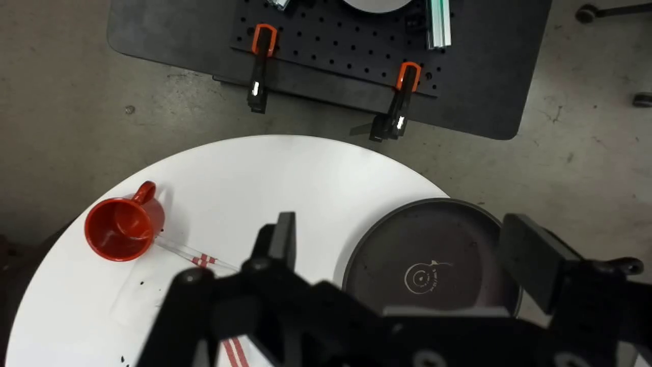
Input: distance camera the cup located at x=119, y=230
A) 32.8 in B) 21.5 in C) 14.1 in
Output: B)
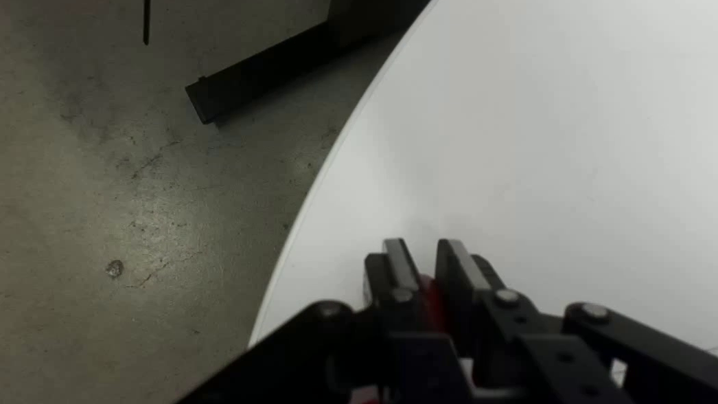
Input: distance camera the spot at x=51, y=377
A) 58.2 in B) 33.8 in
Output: B)
